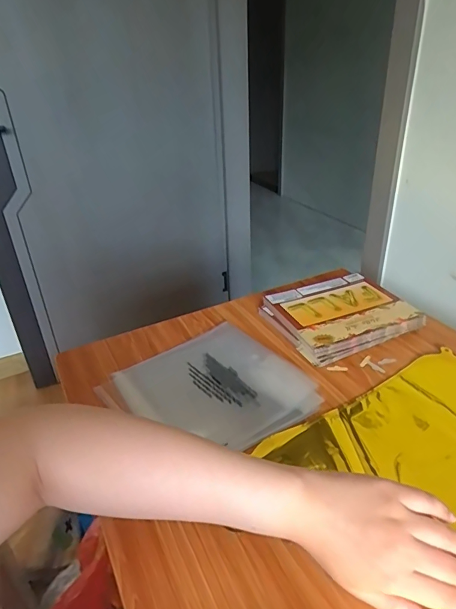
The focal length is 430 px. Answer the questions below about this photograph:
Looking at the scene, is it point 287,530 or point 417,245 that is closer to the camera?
point 287,530

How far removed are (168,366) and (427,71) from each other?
0.688m

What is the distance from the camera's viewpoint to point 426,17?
0.718m

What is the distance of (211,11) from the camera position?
1.256 meters

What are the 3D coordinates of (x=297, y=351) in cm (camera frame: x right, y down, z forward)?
(10.2, 6.8, 62.6)

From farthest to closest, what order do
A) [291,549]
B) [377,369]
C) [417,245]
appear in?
[417,245]
[377,369]
[291,549]

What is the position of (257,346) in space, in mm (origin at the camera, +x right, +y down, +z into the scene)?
(43, 62, 636)

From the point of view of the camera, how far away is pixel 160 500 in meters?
0.349

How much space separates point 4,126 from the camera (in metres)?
1.184

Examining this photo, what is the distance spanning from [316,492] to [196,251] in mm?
1550

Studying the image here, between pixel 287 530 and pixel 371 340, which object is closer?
pixel 287 530

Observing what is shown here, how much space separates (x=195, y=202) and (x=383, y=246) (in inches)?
35.31

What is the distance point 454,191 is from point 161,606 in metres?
0.833

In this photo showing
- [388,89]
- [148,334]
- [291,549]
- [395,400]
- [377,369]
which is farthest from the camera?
[388,89]

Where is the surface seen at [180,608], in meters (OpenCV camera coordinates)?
(-0.038, 0.245, 0.344)

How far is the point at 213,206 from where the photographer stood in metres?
1.696

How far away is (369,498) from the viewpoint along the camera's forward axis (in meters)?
0.339

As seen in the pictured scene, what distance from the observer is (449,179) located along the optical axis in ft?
2.721

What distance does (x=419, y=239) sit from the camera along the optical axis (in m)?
0.896

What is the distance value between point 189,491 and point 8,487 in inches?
5.37

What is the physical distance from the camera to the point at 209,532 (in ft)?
1.274

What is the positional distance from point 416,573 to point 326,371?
29.5 centimetres
